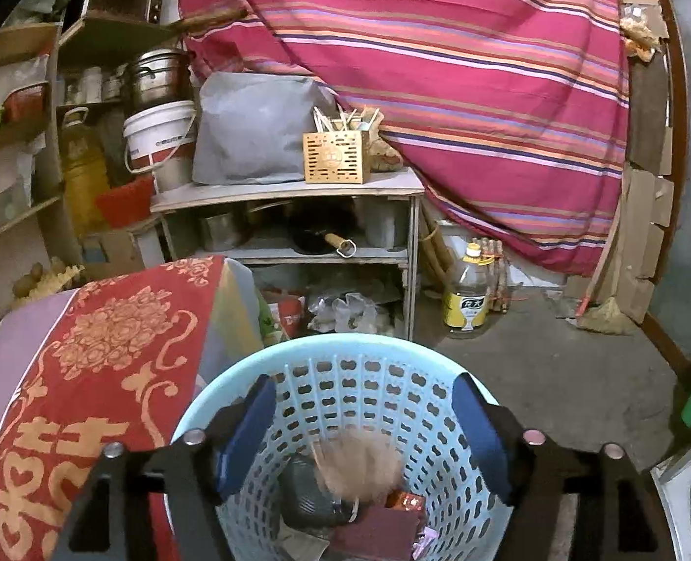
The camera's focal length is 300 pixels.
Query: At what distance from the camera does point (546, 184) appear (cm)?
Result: 92.6 cm
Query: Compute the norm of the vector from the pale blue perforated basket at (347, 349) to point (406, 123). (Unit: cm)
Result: 88.0 cm
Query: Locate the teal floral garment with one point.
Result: not in frame
